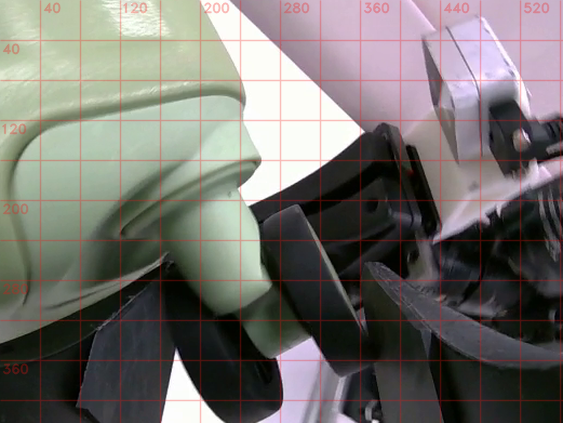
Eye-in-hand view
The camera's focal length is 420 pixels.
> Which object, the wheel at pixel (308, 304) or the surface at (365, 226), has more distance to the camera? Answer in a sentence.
The surface at (365, 226) is further away.
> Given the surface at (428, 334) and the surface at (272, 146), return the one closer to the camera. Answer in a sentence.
The surface at (428, 334) is in front.
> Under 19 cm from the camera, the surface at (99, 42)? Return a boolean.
true
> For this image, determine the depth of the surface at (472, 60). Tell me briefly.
Looks like 14.9 cm.
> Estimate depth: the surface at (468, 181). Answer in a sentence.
That's 17.0 cm.
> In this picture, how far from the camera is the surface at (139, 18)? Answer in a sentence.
Its depth is about 9.6 cm.
